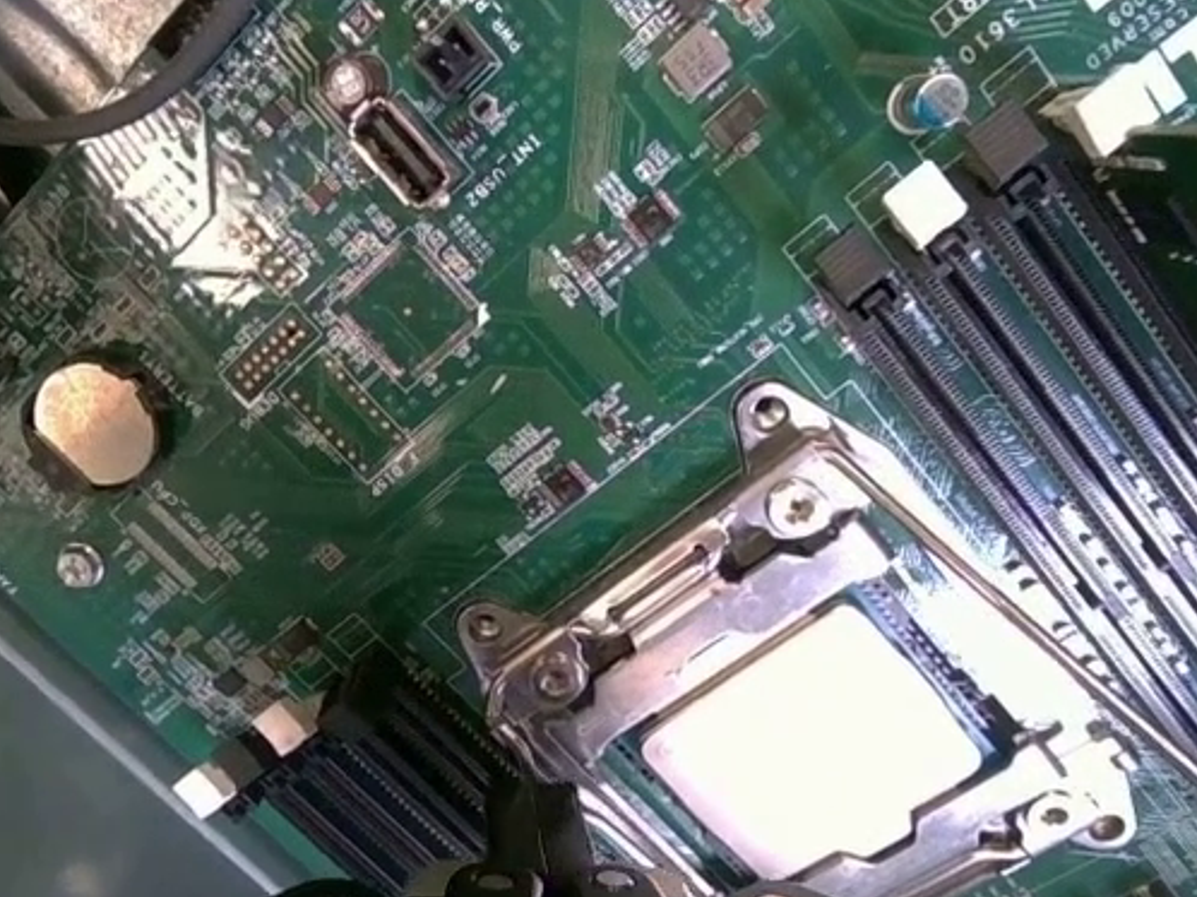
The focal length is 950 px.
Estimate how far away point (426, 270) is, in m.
0.138
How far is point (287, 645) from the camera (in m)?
0.164
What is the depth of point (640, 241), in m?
0.133
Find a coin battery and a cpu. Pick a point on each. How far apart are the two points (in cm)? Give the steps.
Coin battery: at (94, 419), depth ≈ 14.8 cm
Cpu: at (811, 737), depth ≈ 15.1 cm
Offset in the image plane ≈ 12.4 cm
Depth offset = 15.1 - 14.8 = 0.3 cm
Straight-line distance = √(offset in the image plane² + depth offset²) = √(12.4² + 0.3²) = 12.4 cm
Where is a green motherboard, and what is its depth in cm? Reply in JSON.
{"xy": [417, 318], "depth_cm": 14.1}
